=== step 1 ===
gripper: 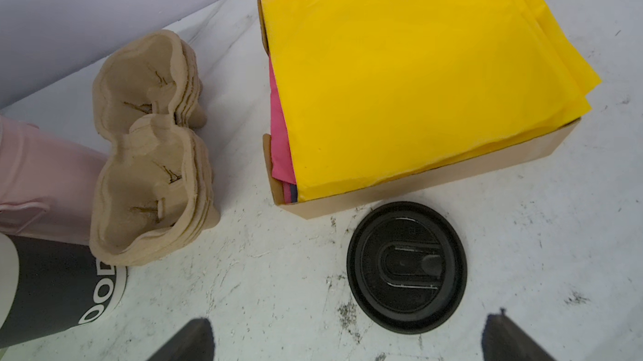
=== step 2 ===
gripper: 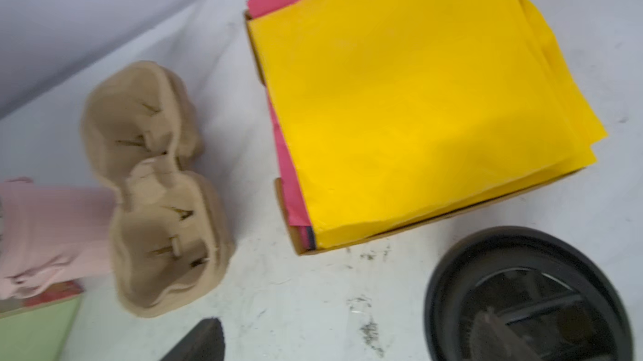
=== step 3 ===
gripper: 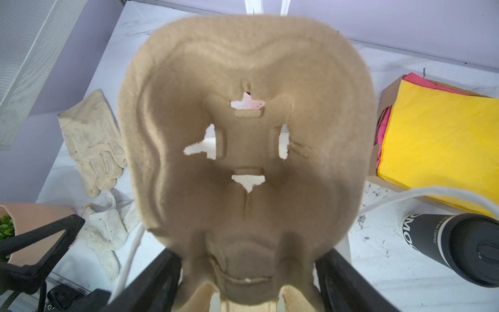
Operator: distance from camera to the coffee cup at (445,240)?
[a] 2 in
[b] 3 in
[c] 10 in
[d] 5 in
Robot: c
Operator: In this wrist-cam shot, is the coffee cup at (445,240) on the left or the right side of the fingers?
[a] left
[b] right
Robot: b
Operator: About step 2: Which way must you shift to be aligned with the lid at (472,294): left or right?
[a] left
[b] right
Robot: b
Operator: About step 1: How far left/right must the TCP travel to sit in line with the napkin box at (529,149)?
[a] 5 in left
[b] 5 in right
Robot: b
